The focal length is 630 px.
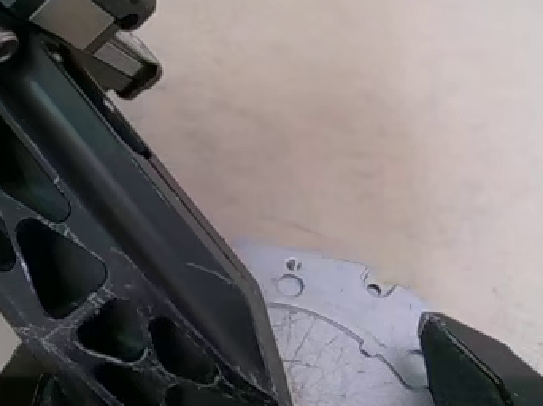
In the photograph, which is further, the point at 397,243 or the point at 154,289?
the point at 397,243

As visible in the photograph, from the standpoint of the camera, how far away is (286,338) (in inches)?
4.07

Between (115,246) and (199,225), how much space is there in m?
0.012

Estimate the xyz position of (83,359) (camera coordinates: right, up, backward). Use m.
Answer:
(-0.024, -0.020, -0.078)

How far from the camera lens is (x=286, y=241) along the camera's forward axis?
14.3cm

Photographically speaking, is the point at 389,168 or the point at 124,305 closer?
the point at 124,305

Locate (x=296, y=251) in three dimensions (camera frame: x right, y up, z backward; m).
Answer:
(0.004, -0.009, -0.118)

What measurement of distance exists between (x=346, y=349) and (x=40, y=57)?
0.065m

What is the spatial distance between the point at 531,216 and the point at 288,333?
0.242 ft

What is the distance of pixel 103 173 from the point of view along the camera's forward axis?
0.257 feet

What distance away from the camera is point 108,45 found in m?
0.101

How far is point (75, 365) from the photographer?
78 mm

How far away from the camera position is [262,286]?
11.0 centimetres

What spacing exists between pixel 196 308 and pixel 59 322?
18mm

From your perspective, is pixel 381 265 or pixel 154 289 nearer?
pixel 154 289

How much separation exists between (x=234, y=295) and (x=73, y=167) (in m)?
0.027

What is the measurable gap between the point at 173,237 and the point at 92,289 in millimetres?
13

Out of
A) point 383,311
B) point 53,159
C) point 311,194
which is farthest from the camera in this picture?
point 311,194

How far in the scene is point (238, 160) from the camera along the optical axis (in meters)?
0.155

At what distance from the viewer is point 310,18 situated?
19.3cm

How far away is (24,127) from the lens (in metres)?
0.076

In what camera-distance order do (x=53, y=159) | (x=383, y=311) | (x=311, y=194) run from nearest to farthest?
(x=53, y=159)
(x=383, y=311)
(x=311, y=194)

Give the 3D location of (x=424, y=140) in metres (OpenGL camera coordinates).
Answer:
(0.038, 0.015, -0.164)
